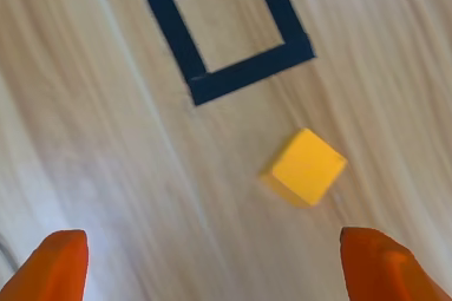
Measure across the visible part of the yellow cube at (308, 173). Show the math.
Actual size: about 3.9 cm
Endpoints: (282, 152), (327, 189)
Size in pixels = sqrt((327 - 282)^2 + (189 - 152)^2) = 58 px
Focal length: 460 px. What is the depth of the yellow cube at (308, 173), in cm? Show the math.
Distance from the camera = focal length * actual size / size in pixels = 460 * 3.9 / 58 = 30.9 cm
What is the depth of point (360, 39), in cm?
35.6
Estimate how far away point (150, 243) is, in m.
0.340
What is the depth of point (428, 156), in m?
0.359
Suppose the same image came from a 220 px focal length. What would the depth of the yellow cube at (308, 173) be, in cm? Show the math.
Distance from the camera = focal length * actual size / size in pixels = 220 * 3.9 / 58 = 14.8 cm
